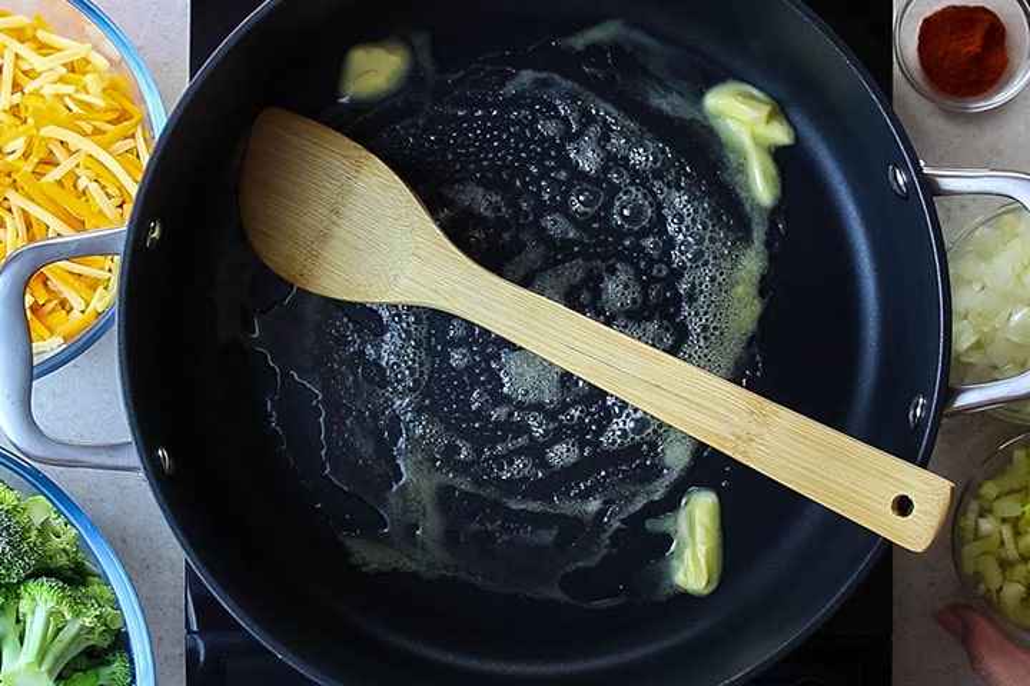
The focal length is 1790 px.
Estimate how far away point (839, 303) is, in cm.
74.1
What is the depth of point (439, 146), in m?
0.734
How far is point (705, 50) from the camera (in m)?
0.741
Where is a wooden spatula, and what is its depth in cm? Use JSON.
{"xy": [418, 263], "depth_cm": 70.0}
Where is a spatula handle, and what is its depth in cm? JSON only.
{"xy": [713, 408], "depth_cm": 66.5}
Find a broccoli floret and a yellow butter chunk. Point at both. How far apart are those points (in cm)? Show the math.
Broccoli floret: at (55, 539), depth ≈ 72.4 cm
Yellow butter chunk: at (751, 133), depth ≈ 73.5 cm
Offset in the image plane ≈ 32.8 cm
Depth offset = 73.5 - 72.4 = 1.1 cm
Distance = sqrt(offset in the image plane^2 + depth offset^2) = sqrt(32.8^2 + 1.1^2) = 32.8 cm
